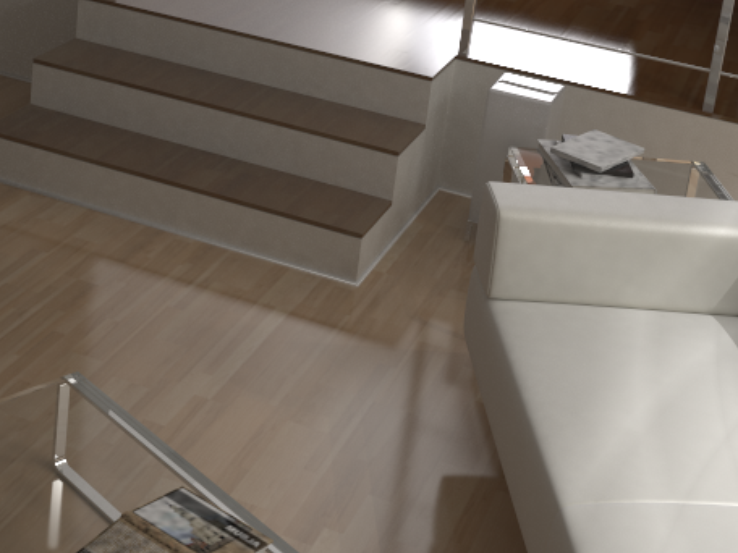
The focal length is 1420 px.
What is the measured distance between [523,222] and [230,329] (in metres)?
0.91

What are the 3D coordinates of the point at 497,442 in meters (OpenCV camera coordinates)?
(0.25, 0.32, 2.97)

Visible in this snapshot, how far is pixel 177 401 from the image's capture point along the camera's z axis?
335 cm

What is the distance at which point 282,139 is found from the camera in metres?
4.13

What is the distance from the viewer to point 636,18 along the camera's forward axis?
4.99 m

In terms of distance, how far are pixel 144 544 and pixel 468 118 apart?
90.9 inches

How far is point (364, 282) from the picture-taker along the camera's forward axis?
13.0 feet

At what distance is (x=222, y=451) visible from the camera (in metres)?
3.21

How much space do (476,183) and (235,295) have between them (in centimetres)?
82

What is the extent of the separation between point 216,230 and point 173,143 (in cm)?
38

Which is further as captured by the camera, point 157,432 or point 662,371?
point 157,432

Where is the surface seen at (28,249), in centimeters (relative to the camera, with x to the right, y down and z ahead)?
(-92, -7, 388)

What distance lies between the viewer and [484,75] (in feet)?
14.3

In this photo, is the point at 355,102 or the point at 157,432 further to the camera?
the point at 355,102

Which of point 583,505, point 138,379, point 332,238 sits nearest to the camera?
point 583,505

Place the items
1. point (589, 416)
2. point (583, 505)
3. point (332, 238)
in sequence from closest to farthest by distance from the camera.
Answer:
1. point (583, 505)
2. point (589, 416)
3. point (332, 238)

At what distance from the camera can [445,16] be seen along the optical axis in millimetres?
4727

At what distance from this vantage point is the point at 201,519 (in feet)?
8.28

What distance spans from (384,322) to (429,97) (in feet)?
2.52

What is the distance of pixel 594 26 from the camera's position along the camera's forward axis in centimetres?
483

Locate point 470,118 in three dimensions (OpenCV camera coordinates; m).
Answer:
(0.32, -0.49, 4.45)

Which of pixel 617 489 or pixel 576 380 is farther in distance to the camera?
pixel 576 380

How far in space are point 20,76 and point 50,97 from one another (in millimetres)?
679
